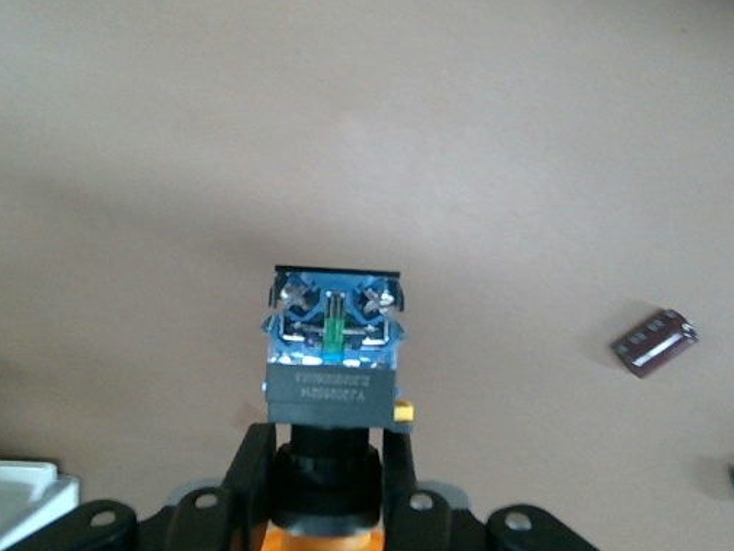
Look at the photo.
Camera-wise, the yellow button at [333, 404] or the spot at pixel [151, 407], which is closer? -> The yellow button at [333, 404]
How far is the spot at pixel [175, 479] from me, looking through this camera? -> 467 millimeters
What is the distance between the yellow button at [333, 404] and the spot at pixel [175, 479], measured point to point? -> 387 millimeters
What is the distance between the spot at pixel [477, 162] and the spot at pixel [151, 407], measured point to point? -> 325 millimeters
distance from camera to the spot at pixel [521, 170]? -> 424 millimeters
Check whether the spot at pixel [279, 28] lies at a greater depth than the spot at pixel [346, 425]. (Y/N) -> Y
